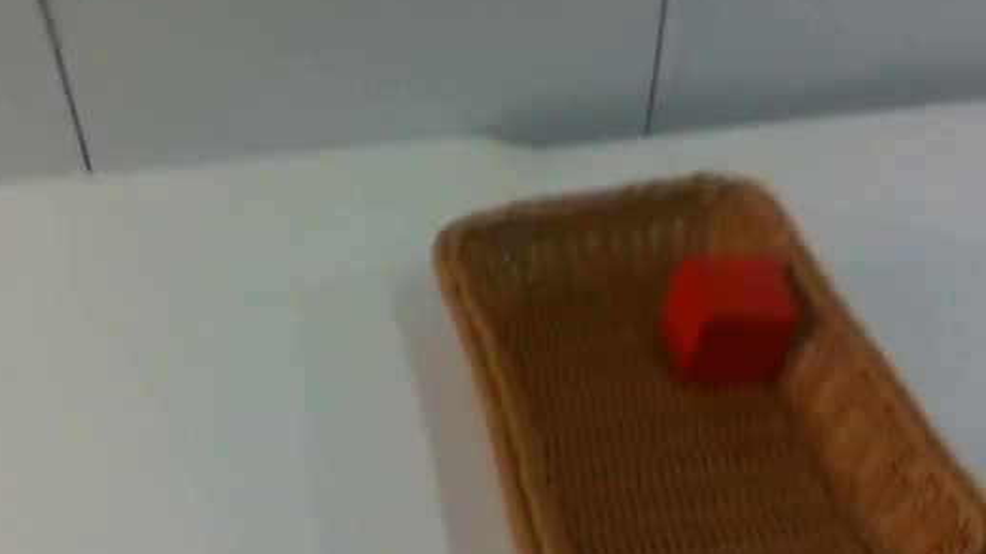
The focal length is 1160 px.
(1) Is the cube small enough across to fit a 90 mm opening? (yes/no)
Solution: yes
(2) How far are the cube @ x=731, y=309 and the basket @ x=693, y=520 from each other?
Solution: about 112 mm
